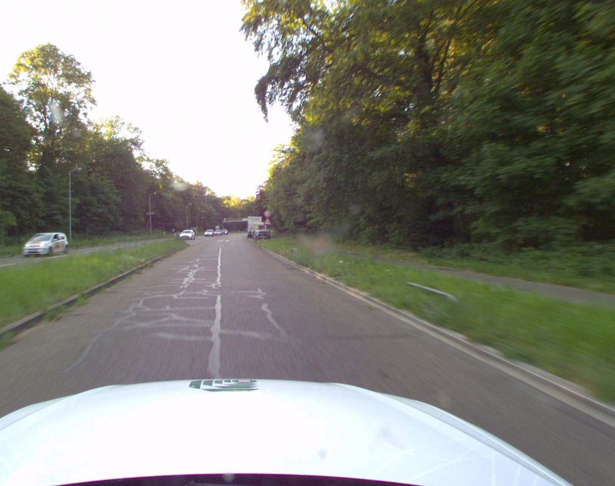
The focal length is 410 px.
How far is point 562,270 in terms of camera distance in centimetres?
1190

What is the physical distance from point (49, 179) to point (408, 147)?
1774 inches

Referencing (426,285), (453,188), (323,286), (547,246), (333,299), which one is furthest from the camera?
(453,188)

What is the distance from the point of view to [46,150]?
4859 centimetres

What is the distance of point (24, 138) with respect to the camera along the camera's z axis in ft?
105

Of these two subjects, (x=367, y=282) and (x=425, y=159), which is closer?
(x=367, y=282)

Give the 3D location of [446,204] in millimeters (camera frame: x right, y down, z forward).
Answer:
(5987, -1807, 20606)

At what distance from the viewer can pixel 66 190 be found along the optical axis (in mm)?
42749

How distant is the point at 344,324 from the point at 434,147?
1297 centimetres

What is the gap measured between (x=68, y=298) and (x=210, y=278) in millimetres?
5267

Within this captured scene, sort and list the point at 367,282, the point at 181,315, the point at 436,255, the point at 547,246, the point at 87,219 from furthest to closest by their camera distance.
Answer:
the point at 87,219, the point at 436,255, the point at 547,246, the point at 367,282, the point at 181,315

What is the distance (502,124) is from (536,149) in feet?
3.78

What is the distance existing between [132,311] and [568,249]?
1099 centimetres

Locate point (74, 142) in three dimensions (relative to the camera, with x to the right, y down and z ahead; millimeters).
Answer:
(-29500, -12530, 46851)

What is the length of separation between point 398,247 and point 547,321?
61.5ft

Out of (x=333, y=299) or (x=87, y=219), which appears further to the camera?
(x=87, y=219)

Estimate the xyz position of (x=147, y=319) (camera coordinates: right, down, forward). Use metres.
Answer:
(-2.78, 1.31, 6.76)

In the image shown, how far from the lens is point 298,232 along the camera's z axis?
57375mm

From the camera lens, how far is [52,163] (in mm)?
44677

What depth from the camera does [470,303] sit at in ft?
20.1

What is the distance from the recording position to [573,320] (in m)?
6.12

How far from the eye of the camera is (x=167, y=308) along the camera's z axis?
781 cm

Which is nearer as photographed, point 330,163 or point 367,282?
point 367,282
